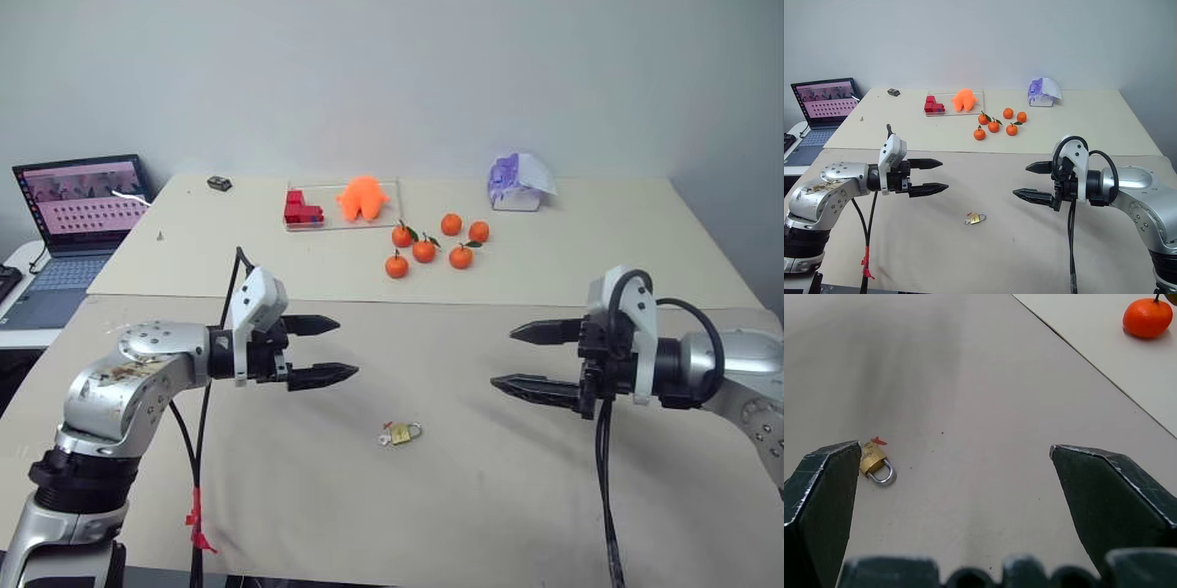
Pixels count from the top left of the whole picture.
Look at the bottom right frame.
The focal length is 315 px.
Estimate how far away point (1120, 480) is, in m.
0.069
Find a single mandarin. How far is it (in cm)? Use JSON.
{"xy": [1147, 315], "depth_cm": 29.9}
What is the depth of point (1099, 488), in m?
0.077
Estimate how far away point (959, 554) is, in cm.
20.9
